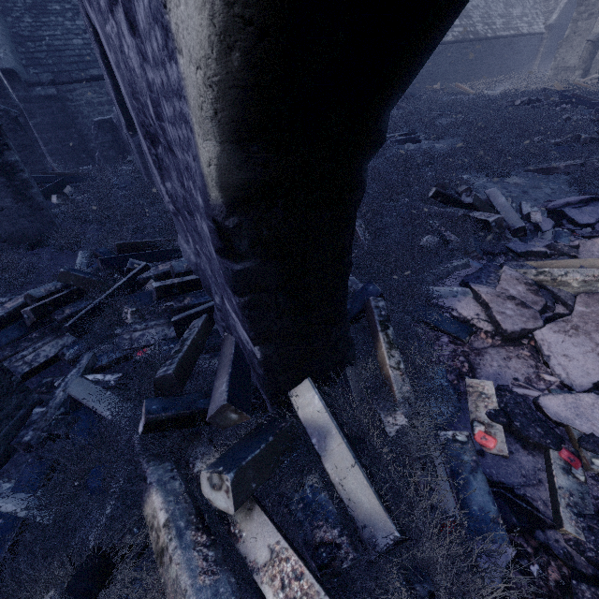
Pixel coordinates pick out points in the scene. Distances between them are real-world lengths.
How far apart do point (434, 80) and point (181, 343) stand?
2563 centimetres

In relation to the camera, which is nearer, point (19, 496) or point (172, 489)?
point (172, 489)

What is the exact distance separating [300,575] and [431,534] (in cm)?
90

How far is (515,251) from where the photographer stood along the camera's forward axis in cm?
408

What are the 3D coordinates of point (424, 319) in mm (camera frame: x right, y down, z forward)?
(1415, 228, 3391)

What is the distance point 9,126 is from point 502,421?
12.3m

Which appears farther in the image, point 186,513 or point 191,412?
point 191,412

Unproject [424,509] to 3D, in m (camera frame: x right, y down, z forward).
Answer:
(0.75, 1.26, 1.79)

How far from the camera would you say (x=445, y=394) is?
2.61 metres

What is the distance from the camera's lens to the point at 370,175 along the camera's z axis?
6.74 metres

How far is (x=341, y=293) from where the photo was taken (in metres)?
2.14

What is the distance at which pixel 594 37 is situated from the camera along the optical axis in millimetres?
15562

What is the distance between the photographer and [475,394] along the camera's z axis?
103 inches

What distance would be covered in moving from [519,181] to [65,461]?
28.7 feet

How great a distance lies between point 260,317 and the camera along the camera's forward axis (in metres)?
1.85

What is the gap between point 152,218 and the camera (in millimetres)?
6359

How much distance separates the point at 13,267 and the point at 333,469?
6096mm

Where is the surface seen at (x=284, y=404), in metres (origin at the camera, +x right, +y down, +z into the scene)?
(-0.13, 0.86, 2.46)

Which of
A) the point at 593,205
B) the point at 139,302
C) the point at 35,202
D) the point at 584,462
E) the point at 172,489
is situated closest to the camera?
the point at 172,489

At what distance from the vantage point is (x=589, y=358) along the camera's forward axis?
108 inches

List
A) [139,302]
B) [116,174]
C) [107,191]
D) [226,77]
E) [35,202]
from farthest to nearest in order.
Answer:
1. [116,174]
2. [107,191]
3. [35,202]
4. [139,302]
5. [226,77]

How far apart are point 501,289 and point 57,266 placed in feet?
22.4

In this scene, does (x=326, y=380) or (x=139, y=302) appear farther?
(x=139, y=302)
